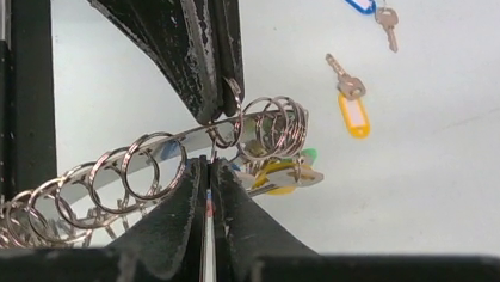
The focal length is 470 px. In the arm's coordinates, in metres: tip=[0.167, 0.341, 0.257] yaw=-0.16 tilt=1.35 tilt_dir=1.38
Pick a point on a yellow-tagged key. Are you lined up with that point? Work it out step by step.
Yellow-tagged key: pixel (355, 115)
Spot straight below the gripper: (170, 274)
Offset right in the image: about 0.167 m
Offset up in the image: about 0.144 m
Image right, in the arm's axes = (cos(yaw), sin(yaw)) = (cos(-0.16), sin(-0.16)) = (0.987, -0.159)
Image up, in the arm's axes = (-sin(yaw), cos(yaw)) = (0.159, 0.987)
Move = offset right * image right + offset up * image up = 0.167 * (0.987, -0.159) + 0.144 * (0.159, 0.987) = (0.188, 0.116) m
Target = tip + move = (0.167, 0.341) + (0.188, 0.116) = (0.355, 0.457) m
Distance to move = sqrt(0.188^2 + 0.116^2) = 0.221 m
Lined up (within 0.02 m)? 0.221 >= 0.02, so no
